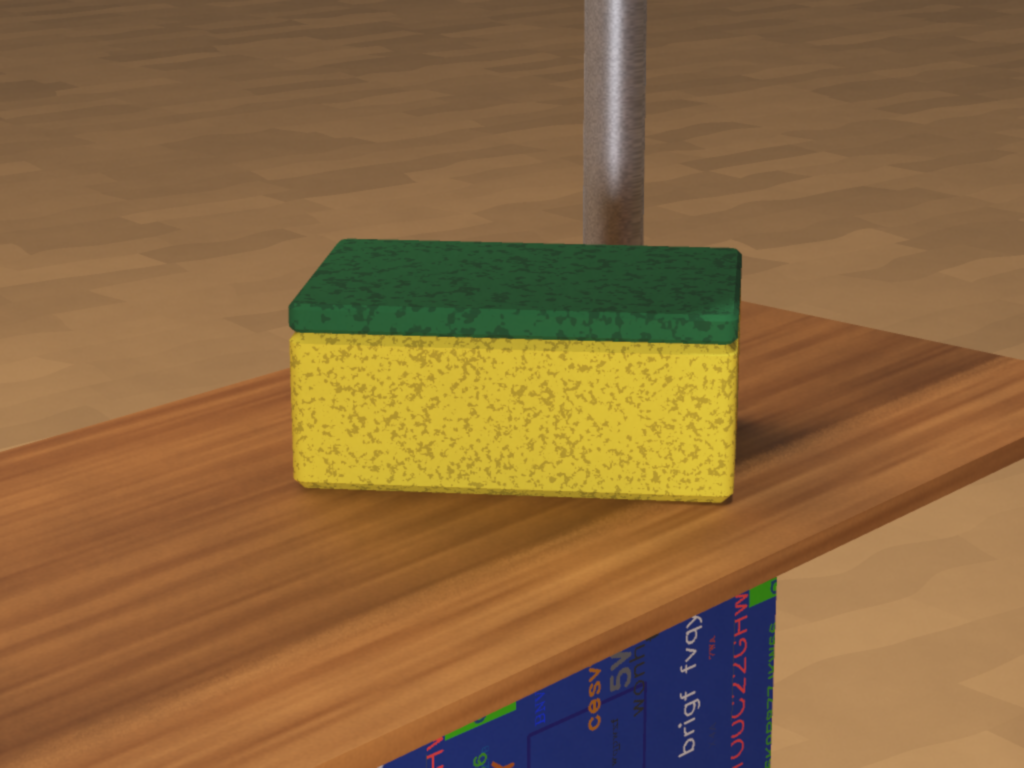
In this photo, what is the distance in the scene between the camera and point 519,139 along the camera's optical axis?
2.122 meters

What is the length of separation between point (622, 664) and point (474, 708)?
11.5 cm

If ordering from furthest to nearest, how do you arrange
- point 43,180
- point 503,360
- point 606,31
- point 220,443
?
point 43,180 → point 606,31 → point 220,443 → point 503,360

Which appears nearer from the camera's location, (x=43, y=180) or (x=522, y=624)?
(x=522, y=624)

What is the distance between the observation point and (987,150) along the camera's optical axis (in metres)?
2.068

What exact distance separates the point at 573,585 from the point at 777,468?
79mm

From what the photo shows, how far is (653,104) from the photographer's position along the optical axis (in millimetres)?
2297

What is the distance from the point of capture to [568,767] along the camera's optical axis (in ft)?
1.568

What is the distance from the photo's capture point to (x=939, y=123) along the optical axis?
2.195 metres

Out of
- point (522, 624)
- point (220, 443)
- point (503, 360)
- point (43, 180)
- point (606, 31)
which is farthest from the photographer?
point (43, 180)

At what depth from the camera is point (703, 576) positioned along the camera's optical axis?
1.381ft

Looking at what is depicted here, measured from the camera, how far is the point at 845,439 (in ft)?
1.630

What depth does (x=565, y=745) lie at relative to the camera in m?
0.476

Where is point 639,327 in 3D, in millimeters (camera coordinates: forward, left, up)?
(448, -25, 11)

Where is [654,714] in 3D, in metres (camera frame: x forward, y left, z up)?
(0.496, -0.031, -0.072)

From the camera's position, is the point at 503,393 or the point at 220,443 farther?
the point at 220,443

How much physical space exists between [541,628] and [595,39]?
0.253 meters

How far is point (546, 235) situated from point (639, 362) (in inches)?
51.46

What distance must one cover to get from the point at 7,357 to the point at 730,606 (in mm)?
1001

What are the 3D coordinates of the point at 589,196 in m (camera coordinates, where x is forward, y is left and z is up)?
(0.626, -0.021, 0.051)

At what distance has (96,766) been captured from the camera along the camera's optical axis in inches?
13.67

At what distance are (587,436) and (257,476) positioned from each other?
0.071 metres
